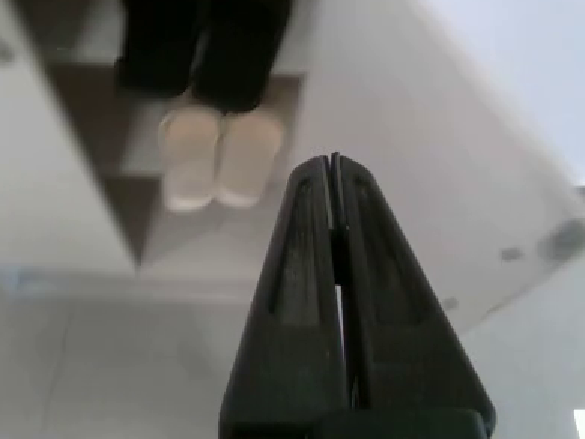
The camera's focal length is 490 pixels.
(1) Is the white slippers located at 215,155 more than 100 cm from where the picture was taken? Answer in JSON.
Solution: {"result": false}
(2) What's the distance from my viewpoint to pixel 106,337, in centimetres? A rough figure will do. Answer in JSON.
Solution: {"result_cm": 93}
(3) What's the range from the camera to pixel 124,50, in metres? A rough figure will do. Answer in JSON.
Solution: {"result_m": 0.52}
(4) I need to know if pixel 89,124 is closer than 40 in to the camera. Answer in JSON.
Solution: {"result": true}
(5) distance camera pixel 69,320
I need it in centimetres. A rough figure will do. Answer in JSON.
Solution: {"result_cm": 93}
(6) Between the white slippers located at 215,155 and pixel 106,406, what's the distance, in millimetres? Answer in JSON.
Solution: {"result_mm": 502}
